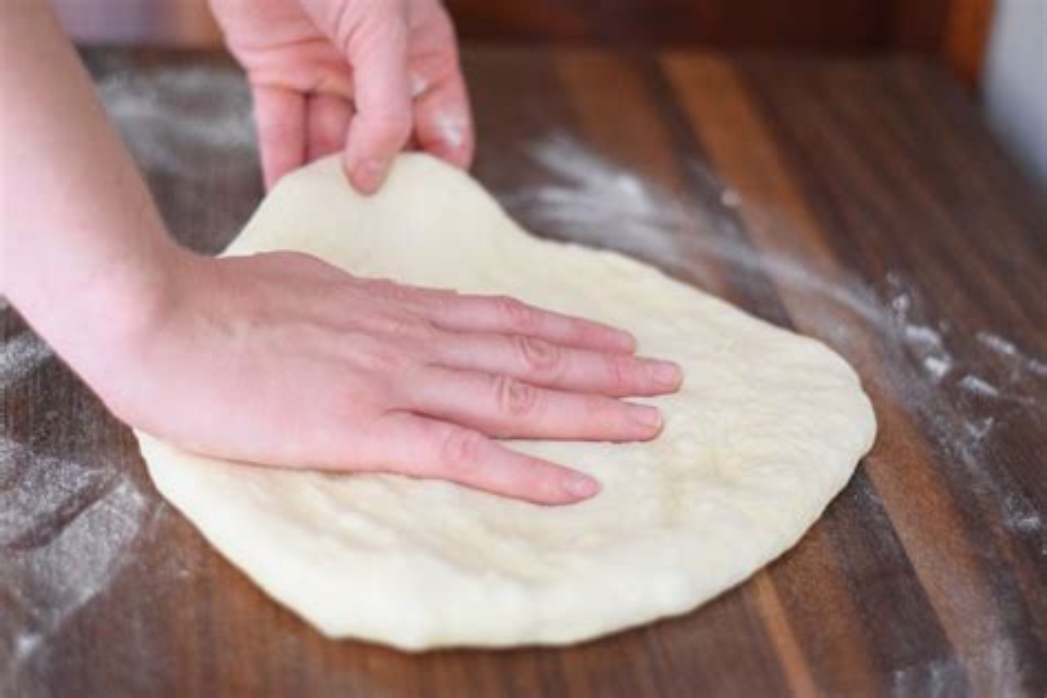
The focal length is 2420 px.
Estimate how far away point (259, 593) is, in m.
0.742
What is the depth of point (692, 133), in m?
1.013
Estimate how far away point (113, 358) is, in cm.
74.0
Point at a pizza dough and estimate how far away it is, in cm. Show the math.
Location: (498, 546)
Endpoints: (140, 440), (869, 447)
Apparent size = √((869 - 140)² + (447 - 440)²) = 729 px
Actual size ≈ 23.0 cm
Depth = focal length · actual size / apparent size = 2420 · 23.0 / 729 = 76.4 cm
